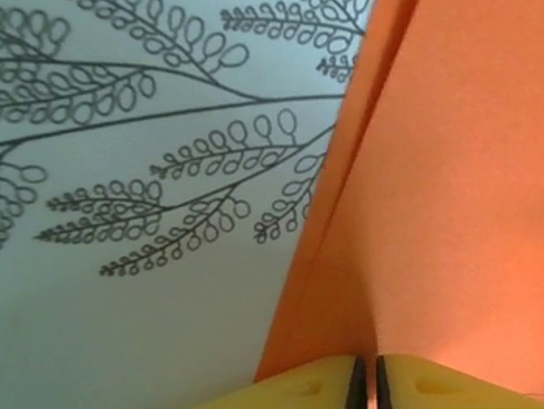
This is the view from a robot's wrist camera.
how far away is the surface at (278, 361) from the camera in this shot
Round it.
Approx. 3 inches
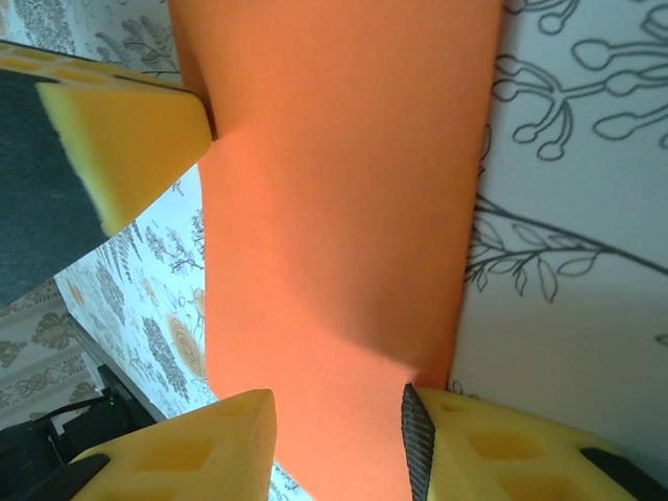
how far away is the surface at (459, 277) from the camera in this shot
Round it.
Approx. 3 inches
